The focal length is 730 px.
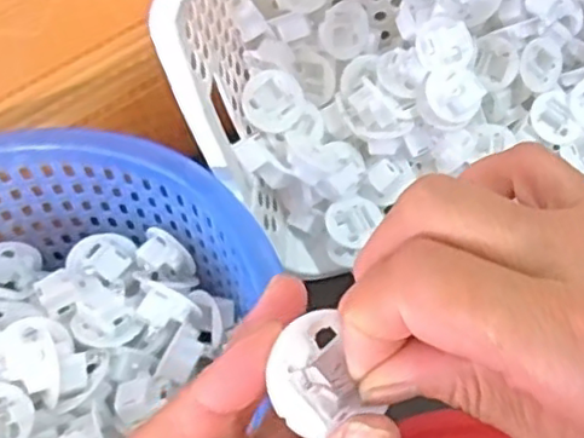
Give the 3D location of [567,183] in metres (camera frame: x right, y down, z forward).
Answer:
(0.076, -0.009, 0.190)

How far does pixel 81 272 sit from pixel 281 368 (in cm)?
24.9

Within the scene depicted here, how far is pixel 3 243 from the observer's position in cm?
44.9

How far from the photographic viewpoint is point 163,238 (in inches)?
16.28

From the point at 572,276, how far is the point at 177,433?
0.106 meters

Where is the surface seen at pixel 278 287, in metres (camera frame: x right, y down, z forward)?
(-0.003, 0.019, 0.214)

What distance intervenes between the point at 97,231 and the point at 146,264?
0.046m

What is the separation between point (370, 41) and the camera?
0.423 m

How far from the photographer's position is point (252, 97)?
1.319 feet

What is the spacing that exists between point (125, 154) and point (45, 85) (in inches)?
3.19

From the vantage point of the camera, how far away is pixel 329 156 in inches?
16.00

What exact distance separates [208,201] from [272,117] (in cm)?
6.9

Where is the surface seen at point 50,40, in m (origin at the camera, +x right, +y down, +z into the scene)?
(-0.123, -0.095, 0.416)

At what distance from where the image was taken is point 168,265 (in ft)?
1.348

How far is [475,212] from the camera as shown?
0.527ft

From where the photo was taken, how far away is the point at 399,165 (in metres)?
0.419

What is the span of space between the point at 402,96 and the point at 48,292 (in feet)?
0.681

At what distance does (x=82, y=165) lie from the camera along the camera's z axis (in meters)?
0.403
